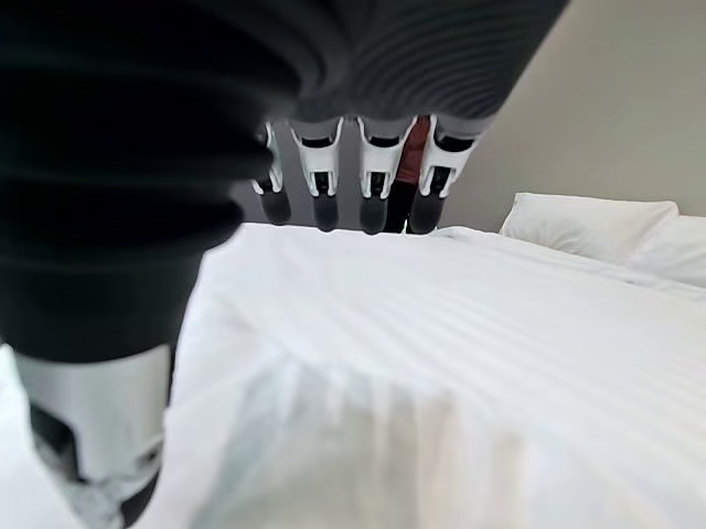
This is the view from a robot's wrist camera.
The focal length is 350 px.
Tell me how far it is between the surface at column 217, row 504 and the surface at column 367, row 423.
82 millimetres
State how much farther from the camera the surface at column 185, row 349 is than the surface at column 446, row 140.
111 millimetres.
does the surface at column 367, row 423 sit closer to the lens than the surface at column 217, row 504 does
nope
what's the real distance the surface at column 185, row 349 to the surface at column 446, row 140
200 millimetres or so.
How far does the surface at column 671, row 477 lie from the point of view of this shot?
176 millimetres or so.
Find the distance between the surface at column 574, row 499 and the camera.
I'd say 161 millimetres.
